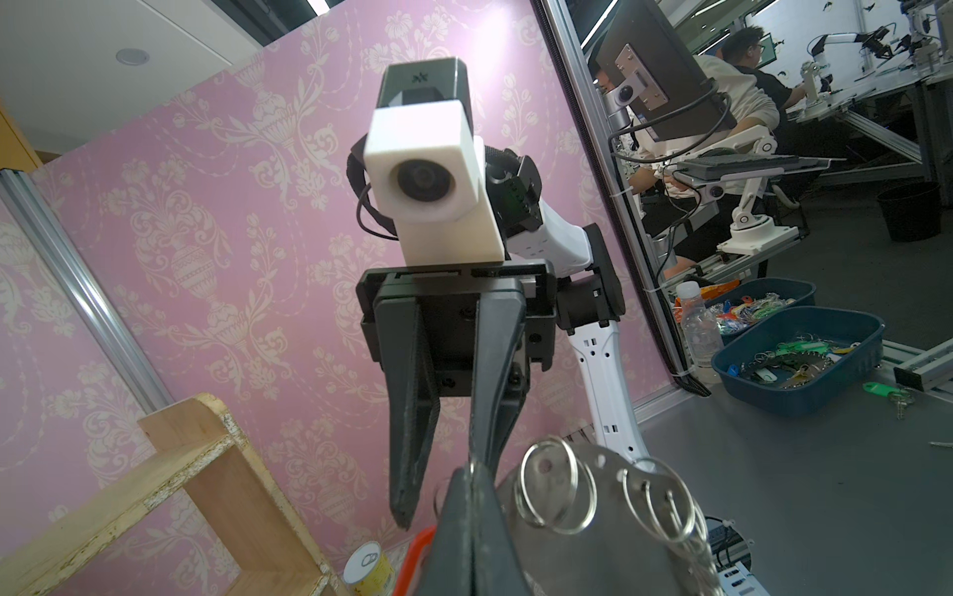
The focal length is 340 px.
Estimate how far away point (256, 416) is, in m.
0.716
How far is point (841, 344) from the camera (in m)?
0.610
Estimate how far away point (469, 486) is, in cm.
8.3
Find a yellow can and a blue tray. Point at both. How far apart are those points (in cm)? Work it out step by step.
Yellow can: pixel (369, 576), depth ≈ 61.0 cm
Blue tray: pixel (849, 328), depth ≈ 60.4 cm
Difference in the image plane ≈ 97.0 cm
Depth difference = 61.0 - 60.4 = 0.6 cm
Distance = √(difference in the image plane² + depth difference²) = √(97.0² + 0.6²) = 97.0 cm
